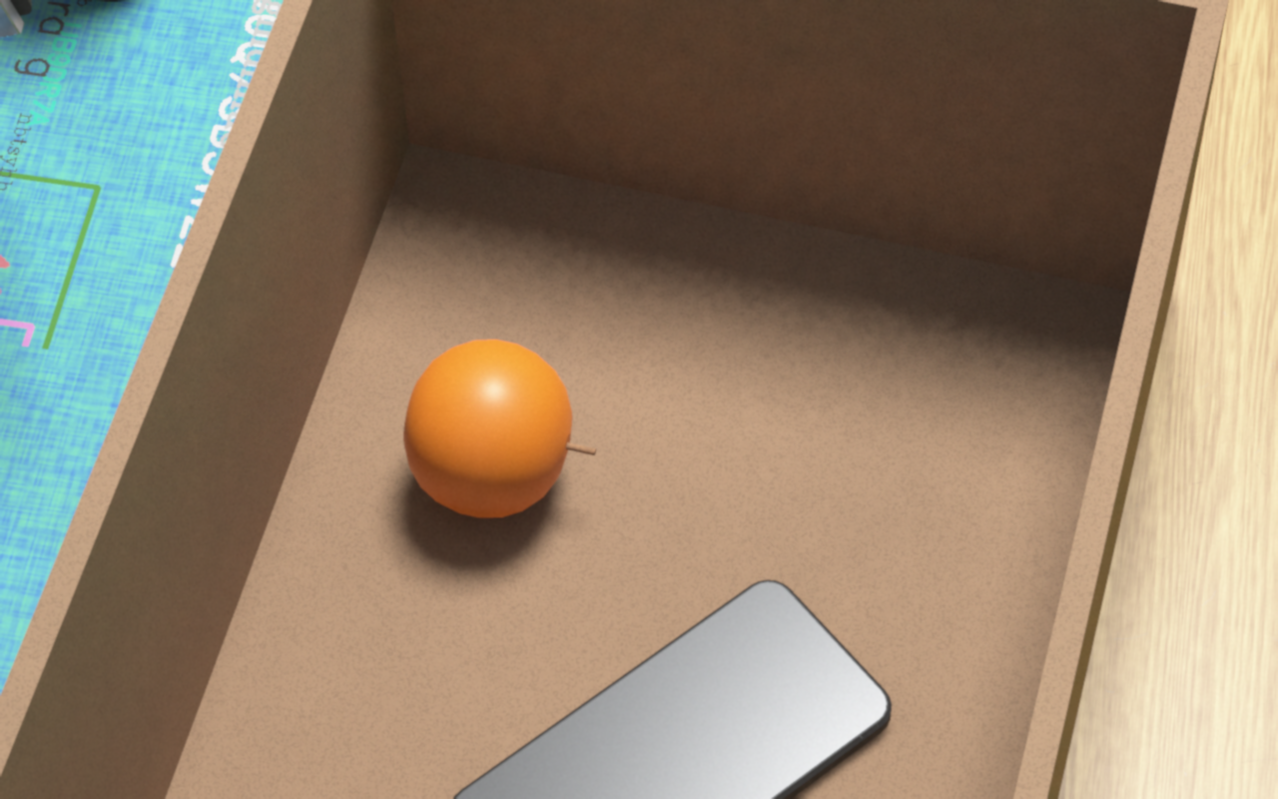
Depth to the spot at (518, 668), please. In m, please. The spot at (518, 668) lies at roughly 1.22 m from the camera.
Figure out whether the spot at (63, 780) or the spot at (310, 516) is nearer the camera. Of the spot at (310, 516) and the spot at (63, 780), the shallower in depth is the spot at (63, 780).
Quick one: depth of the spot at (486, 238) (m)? In camera coordinates, the spot at (486, 238) has a depth of 1.32 m.
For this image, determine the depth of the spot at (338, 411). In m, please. In this image, the depth of the spot at (338, 411) is roughly 1.28 m.
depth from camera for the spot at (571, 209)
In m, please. The spot at (571, 209) has a depth from the camera of 1.32 m.
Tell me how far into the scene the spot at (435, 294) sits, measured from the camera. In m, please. Seen from the camera, the spot at (435, 294) lies at a depth of 1.30 m.
